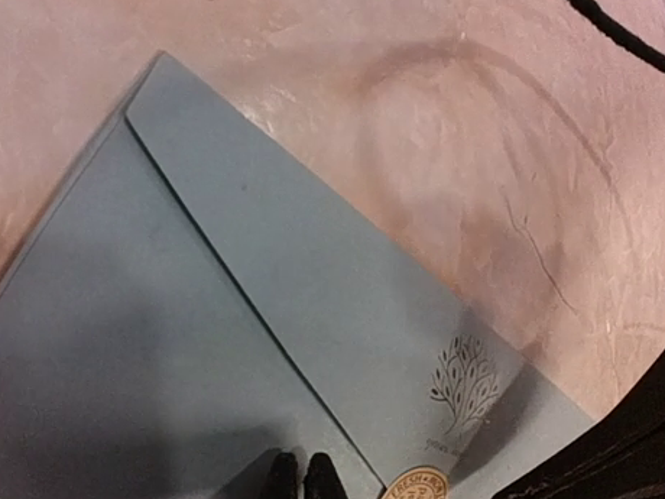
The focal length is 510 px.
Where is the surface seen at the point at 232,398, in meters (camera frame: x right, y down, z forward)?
(-0.019, 0.029, 0.094)

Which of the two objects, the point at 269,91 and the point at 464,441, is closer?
the point at 269,91

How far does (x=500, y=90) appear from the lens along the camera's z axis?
168mm

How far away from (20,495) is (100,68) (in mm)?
77

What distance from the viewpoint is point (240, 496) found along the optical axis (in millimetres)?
93

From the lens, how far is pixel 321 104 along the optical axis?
4.54 inches

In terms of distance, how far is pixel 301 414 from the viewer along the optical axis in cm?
10.4

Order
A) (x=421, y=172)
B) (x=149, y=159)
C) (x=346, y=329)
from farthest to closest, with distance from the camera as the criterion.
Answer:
(x=421, y=172) > (x=346, y=329) > (x=149, y=159)

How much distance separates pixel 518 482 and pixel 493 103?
118 mm

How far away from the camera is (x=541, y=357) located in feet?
0.552

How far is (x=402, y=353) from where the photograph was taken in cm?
12.3

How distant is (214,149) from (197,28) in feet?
0.087

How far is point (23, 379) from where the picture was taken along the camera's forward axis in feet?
0.232

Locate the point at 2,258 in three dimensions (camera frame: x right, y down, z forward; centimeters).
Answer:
(-5.3, 0.2, 7.1)

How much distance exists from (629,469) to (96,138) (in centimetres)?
12.5

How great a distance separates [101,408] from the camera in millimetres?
79

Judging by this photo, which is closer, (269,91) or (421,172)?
(269,91)

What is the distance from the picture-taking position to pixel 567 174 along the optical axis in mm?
194

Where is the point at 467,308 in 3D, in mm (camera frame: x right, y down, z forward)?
(38, 17, 141)

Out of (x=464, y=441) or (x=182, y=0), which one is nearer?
(x=182, y=0)

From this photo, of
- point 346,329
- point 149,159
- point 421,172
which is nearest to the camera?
point 149,159

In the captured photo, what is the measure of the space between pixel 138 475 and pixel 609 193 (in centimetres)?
23.3

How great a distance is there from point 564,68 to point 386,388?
174mm
